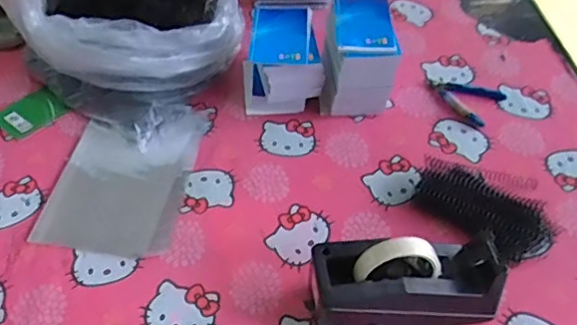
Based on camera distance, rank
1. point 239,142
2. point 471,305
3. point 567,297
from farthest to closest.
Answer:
point 239,142
point 567,297
point 471,305

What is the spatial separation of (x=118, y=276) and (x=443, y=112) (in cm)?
53.2

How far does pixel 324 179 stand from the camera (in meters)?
0.772

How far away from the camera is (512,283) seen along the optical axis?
66.5 centimetres

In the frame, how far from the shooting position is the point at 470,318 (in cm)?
60.8

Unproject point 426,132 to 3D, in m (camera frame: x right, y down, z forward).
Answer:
(0.206, -0.045, 0.848)

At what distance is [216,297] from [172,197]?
16.6 cm

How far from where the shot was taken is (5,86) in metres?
0.911

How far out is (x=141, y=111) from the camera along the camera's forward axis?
2.753ft

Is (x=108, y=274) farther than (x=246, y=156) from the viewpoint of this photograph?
No

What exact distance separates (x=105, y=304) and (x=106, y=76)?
0.333m

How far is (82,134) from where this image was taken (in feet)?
2.757

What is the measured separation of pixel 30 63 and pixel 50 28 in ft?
0.544

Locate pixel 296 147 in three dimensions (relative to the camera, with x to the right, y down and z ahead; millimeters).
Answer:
(11, -22, 817)

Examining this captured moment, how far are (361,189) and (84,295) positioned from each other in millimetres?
377

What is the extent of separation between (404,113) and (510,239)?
26.8 cm

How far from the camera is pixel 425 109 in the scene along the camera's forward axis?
0.877 metres

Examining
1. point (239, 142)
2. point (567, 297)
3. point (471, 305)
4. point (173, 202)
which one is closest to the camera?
point (471, 305)

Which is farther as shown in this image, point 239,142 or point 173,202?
point 239,142

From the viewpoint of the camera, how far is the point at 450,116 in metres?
0.865

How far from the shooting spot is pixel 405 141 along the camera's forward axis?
0.837 metres

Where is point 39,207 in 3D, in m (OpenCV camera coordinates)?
(-0.330, 0.060, 0.739)

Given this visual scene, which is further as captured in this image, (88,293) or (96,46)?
(96,46)
